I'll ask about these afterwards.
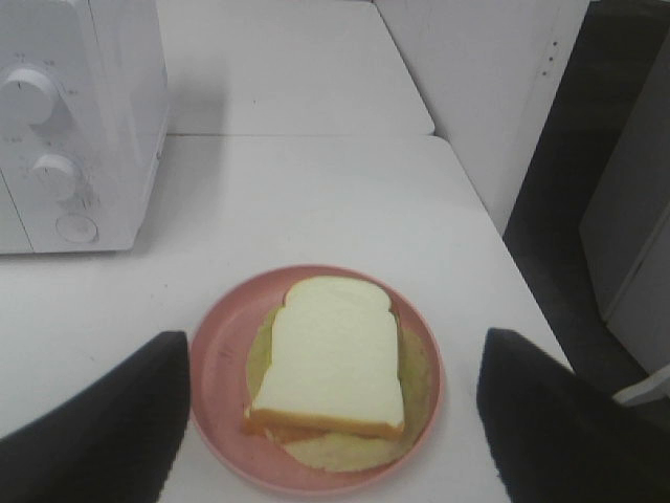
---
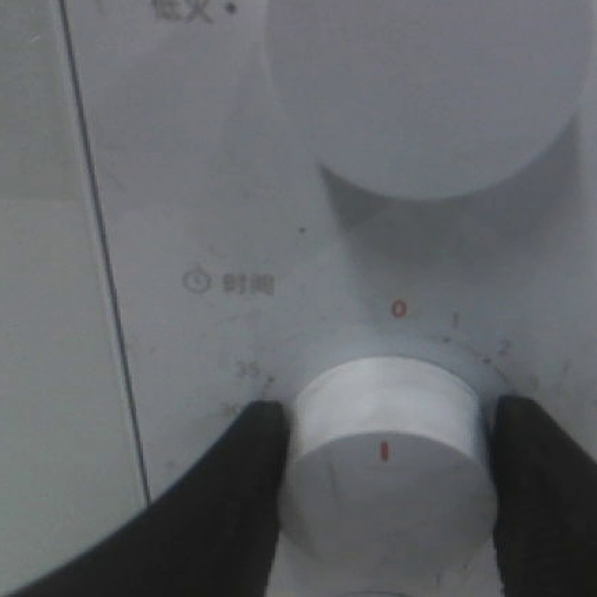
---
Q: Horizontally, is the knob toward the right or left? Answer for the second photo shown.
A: right
